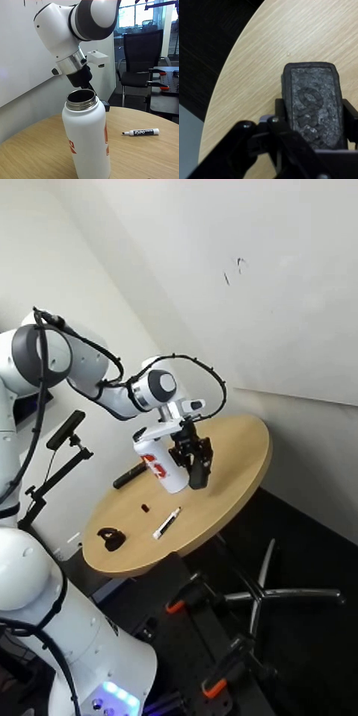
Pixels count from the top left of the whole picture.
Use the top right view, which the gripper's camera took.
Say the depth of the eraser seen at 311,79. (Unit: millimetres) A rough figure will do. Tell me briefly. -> About 164 mm from the camera.
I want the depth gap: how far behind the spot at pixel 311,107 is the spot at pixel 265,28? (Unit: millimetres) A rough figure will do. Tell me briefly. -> Roughly 82 mm.
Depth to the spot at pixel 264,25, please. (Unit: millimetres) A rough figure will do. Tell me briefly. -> About 235 mm from the camera.
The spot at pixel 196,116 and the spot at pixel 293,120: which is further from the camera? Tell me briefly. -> the spot at pixel 196,116
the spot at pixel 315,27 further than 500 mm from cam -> no
